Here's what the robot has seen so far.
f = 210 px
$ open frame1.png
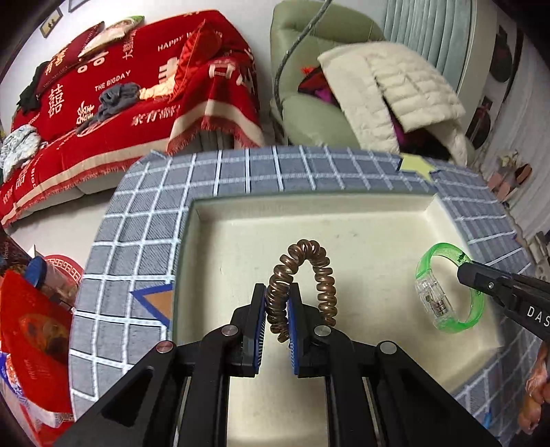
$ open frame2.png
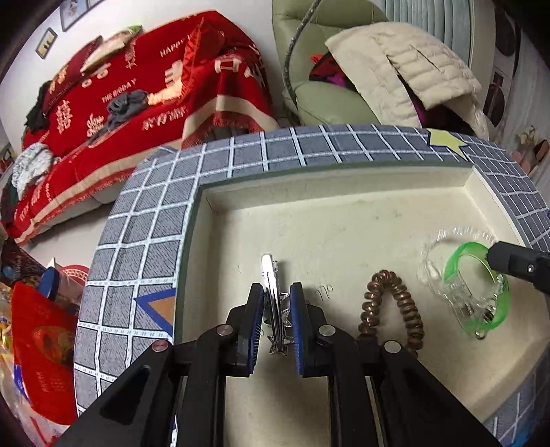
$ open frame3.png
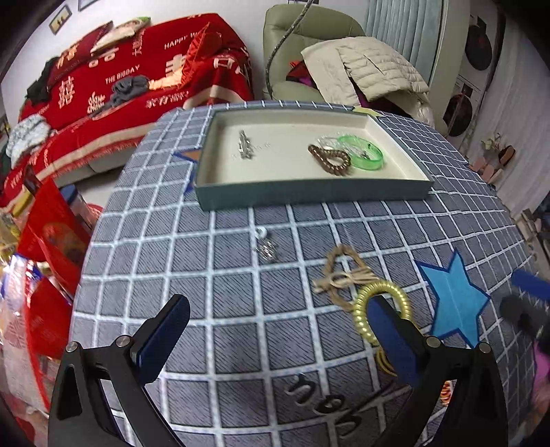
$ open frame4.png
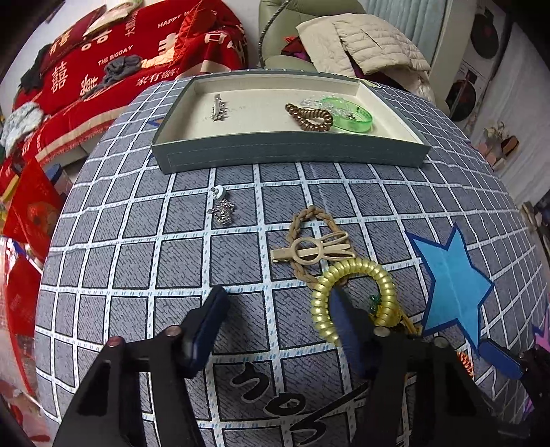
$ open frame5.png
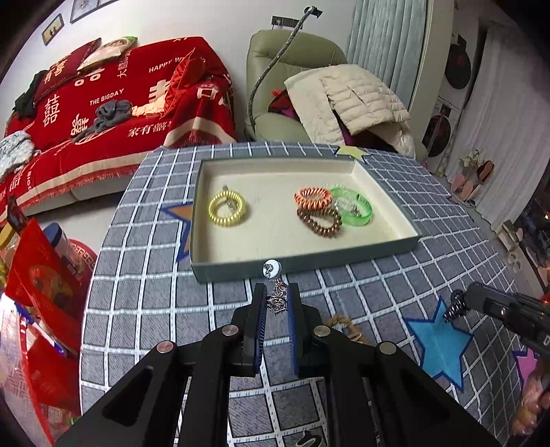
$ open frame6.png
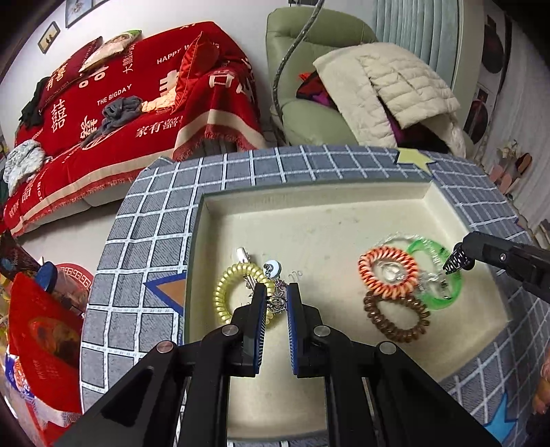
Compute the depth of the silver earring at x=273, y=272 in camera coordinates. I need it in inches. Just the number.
6.2
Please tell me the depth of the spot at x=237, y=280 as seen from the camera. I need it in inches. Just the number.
6.9
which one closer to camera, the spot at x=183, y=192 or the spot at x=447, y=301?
spot at x=447, y=301
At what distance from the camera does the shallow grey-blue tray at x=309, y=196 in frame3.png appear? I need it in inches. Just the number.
8.4
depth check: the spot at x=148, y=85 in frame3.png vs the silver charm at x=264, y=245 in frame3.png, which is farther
spot at x=148, y=85 in frame3.png
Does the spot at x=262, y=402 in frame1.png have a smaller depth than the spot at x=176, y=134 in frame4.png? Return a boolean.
True
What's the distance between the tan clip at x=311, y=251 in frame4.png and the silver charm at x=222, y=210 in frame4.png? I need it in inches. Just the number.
2.8
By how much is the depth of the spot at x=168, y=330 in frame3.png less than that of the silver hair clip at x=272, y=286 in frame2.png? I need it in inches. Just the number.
1.9
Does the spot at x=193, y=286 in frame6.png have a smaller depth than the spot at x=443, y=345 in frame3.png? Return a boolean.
False
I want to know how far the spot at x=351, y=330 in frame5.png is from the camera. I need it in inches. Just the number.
7.1
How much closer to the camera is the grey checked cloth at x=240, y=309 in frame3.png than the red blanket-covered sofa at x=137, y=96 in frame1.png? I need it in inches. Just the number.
24.2
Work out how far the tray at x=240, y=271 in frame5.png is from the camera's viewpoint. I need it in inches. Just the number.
7.9
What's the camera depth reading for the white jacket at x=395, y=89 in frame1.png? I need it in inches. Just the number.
15.9
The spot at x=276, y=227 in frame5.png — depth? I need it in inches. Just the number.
10.5
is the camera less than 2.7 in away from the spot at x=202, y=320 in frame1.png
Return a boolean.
False
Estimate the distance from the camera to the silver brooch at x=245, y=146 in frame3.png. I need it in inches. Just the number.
10.8
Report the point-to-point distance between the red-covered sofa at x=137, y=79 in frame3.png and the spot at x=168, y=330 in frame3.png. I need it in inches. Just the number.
59.4
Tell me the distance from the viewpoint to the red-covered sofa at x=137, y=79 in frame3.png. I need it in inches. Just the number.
32.7
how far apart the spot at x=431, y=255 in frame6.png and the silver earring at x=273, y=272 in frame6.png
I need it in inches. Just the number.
6.6
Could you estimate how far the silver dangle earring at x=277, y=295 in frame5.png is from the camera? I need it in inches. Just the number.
5.0
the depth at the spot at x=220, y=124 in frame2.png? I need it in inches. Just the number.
24.3
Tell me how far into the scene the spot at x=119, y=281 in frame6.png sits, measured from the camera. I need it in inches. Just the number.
6.7
